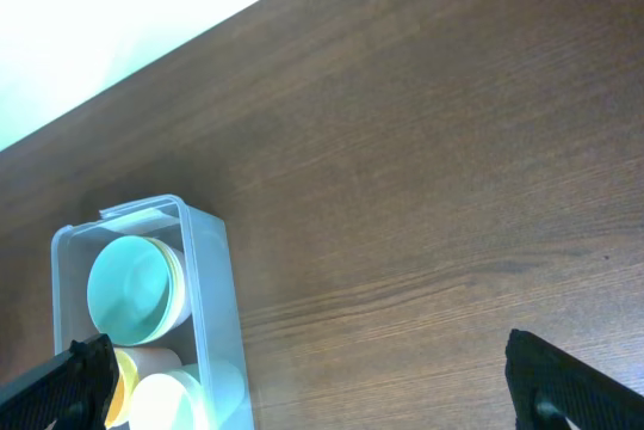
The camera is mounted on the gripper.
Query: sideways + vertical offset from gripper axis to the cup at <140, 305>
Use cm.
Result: 20.1 to the left, 22.7 down
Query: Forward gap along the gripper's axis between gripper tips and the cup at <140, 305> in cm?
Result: 31.0
